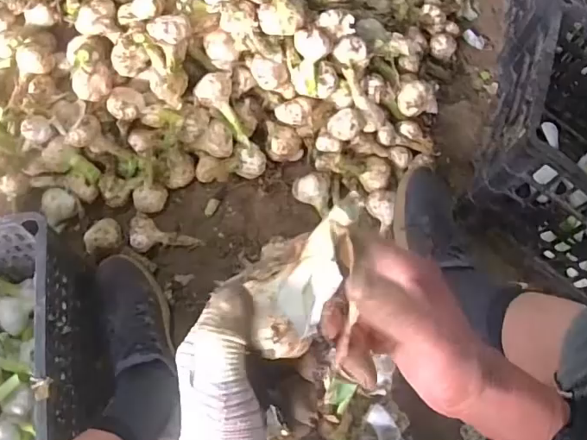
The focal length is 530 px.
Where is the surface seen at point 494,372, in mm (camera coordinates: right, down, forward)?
(122, 81, 287)

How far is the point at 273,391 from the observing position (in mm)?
336

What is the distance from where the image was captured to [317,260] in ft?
0.95

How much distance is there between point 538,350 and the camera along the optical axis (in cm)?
49.0

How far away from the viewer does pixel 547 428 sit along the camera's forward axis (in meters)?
0.28

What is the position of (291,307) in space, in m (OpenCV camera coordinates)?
(-0.001, 0.048, 0.293)

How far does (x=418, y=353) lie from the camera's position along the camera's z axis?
26.3 cm

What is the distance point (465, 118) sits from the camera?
897 mm

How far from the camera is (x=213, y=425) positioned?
0.26 m

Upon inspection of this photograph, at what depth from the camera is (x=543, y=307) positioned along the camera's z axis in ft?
1.70

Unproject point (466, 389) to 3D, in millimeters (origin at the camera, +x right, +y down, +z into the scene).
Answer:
(101, 88, 276)

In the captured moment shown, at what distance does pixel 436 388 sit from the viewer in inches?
10.77

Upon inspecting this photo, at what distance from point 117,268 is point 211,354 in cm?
48.4
